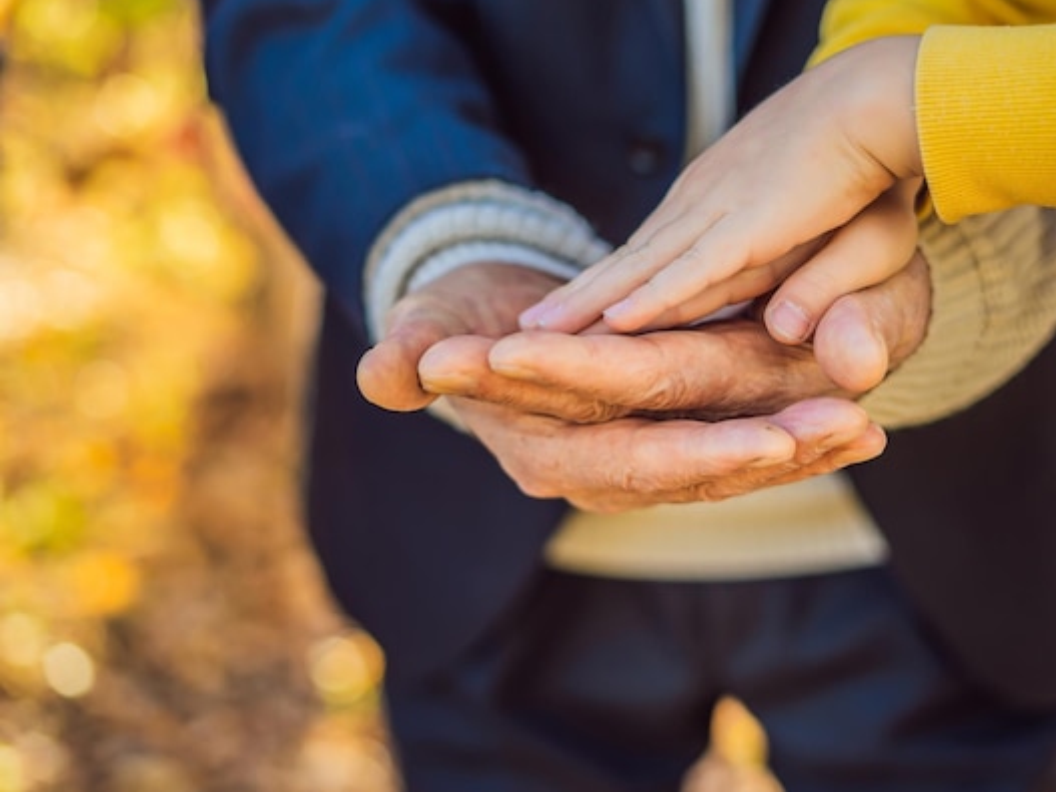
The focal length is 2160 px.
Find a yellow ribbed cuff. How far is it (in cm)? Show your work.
Location: (1002, 117)
Endpoints: (998, 27), (1008, 207)
Span in the image = √((1008 − 998)² + (207 − 27)²) = 180 px
Real span ≈ 6.3 cm
Depth = focal length × real span / span in the image = 2160 × 6.3 / 180 = 75.6 cm
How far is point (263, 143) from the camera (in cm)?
96.2
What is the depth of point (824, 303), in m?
0.79
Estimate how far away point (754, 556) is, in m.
1.02
